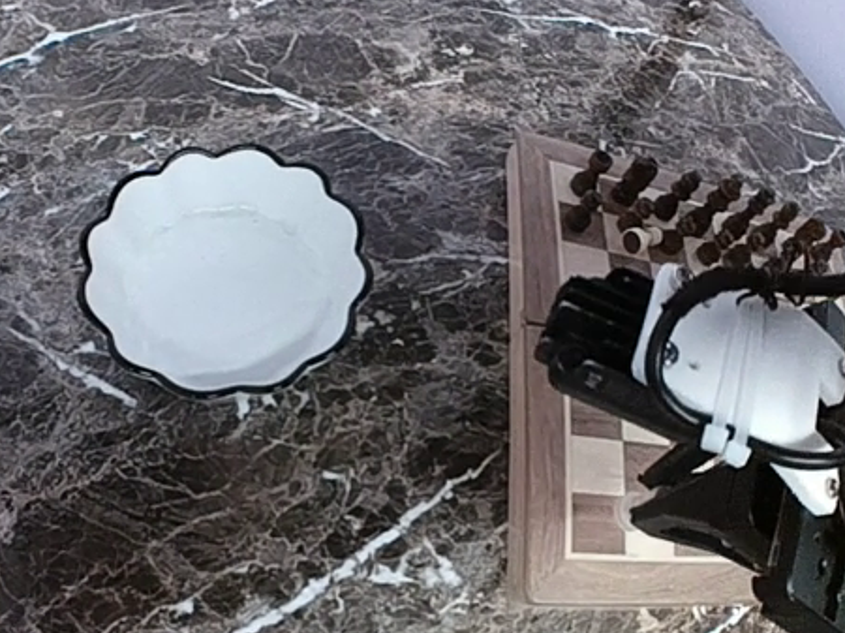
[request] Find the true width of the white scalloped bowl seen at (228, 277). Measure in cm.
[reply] approx. 13.6 centimetres
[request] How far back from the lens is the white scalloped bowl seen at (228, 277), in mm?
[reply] approx. 333 millimetres
